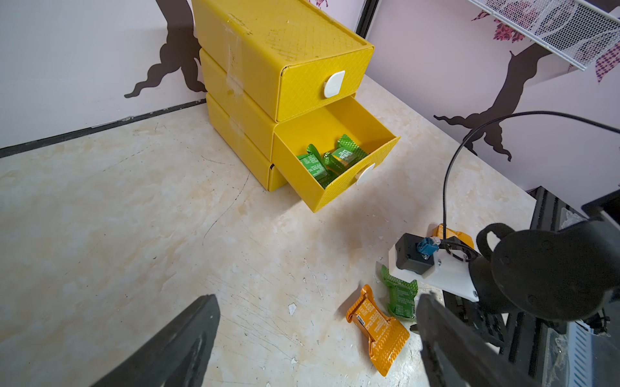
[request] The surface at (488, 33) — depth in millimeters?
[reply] About 589 mm.
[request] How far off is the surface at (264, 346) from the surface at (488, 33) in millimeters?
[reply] About 851 mm.
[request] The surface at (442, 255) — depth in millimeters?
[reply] About 250 mm.
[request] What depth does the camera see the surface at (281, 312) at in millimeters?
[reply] About 298 mm.
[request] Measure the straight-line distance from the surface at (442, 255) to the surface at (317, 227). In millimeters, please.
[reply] About 195 mm.
